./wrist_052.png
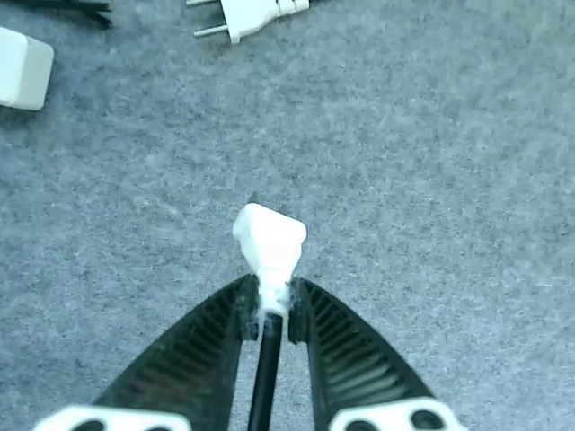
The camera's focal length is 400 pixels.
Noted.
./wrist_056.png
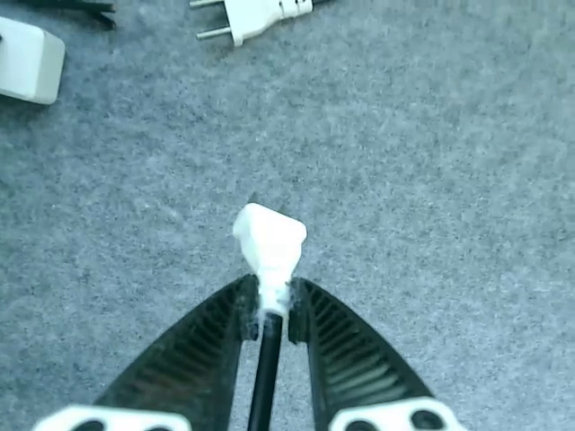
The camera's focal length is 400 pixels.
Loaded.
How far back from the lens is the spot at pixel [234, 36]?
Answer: 6.7 inches.
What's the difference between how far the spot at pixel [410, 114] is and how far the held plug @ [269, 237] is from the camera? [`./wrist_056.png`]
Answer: 2.2 inches.
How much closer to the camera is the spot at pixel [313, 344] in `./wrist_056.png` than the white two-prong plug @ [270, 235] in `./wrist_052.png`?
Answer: 1.5 inches.
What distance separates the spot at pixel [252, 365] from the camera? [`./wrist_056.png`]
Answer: 8.7 inches.
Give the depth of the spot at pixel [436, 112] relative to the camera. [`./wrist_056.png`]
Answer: 7.8 inches.
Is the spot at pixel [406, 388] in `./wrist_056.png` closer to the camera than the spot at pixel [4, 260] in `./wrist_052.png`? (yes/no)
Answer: Yes.
